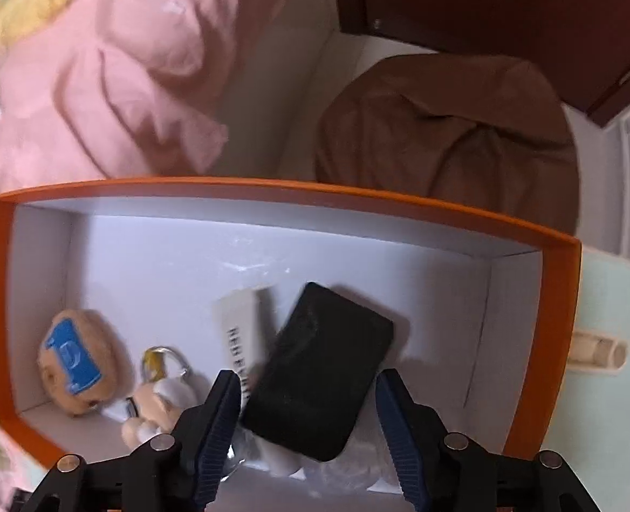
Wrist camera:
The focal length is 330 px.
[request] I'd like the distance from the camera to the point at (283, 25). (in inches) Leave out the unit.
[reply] 20.5
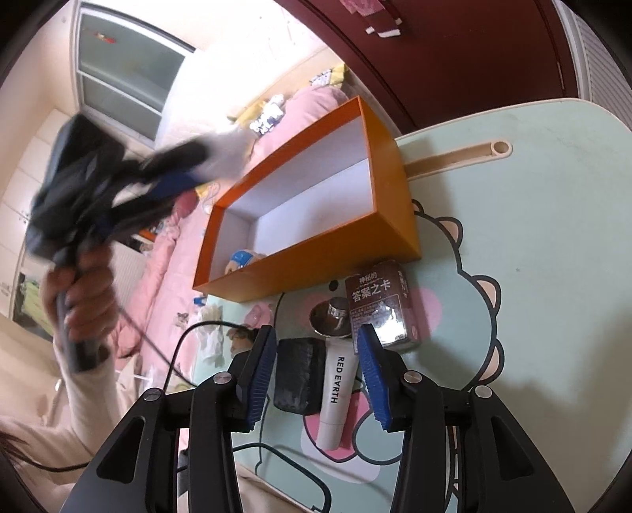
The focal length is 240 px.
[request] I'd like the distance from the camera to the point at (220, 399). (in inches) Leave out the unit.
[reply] 2.6
